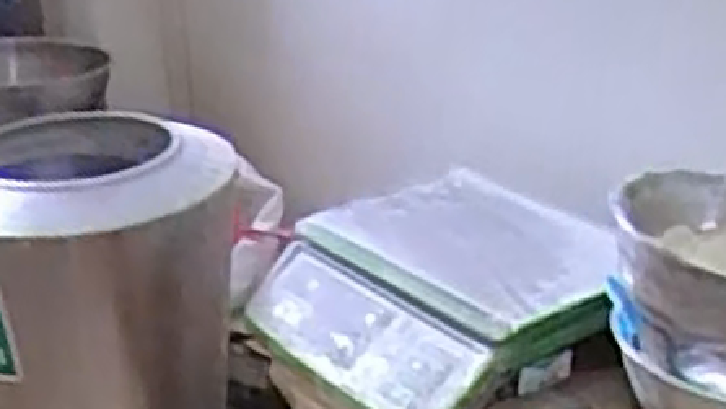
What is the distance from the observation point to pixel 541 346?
1087 millimetres

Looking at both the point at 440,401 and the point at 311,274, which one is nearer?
the point at 440,401

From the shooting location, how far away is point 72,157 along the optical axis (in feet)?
4.401

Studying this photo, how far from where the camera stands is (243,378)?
160.9 centimetres

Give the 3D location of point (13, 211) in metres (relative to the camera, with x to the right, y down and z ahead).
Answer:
(-0.337, 0.006, 1.210)

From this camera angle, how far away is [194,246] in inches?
51.63

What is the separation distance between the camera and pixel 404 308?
1.122m

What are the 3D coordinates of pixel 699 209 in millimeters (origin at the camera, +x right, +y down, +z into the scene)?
(295, 4, 1078)

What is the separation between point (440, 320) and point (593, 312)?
137 mm

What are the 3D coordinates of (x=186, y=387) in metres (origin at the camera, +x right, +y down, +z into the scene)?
(-0.205, 0.212, 1.451)

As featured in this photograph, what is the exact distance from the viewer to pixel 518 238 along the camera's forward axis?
4.024ft

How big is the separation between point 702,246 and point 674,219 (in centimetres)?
3.6

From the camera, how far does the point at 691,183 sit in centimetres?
106.5

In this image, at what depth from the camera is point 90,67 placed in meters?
1.599

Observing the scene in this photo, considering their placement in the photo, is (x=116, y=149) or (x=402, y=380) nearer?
(x=402, y=380)

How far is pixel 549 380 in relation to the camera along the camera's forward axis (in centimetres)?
109.6

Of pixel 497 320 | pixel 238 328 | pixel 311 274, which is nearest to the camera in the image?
pixel 497 320

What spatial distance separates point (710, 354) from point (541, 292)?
17.8 centimetres

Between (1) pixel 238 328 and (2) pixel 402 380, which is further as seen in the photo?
(1) pixel 238 328

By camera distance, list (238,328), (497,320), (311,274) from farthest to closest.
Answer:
(238,328), (311,274), (497,320)

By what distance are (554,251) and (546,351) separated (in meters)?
0.153

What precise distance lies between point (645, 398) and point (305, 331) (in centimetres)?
34.2

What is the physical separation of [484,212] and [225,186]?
296 mm
